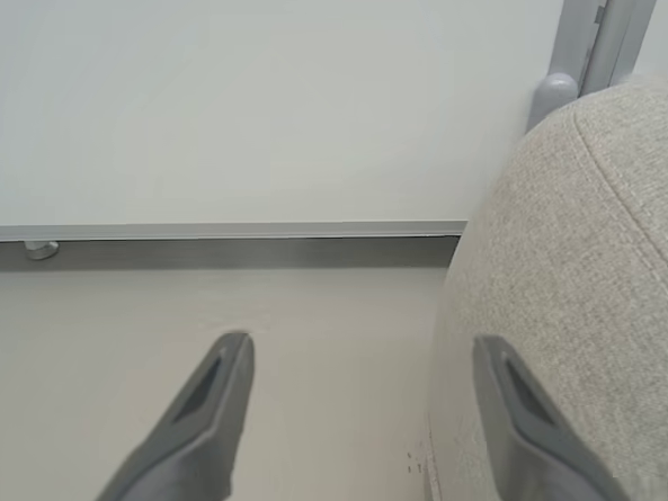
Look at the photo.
Operator: Would pixel (622, 162) be farther from the viewpoint than pixel (119, 178)?
Robot: Nope
Operator: Pixel (600, 211) and pixel (61, 412): which is further from the camera?
Robot: Pixel (61, 412) is further away.
Operator: Tell me whether pixel (454, 450) is closer to the camera than pixel (305, 81).
Robot: Yep
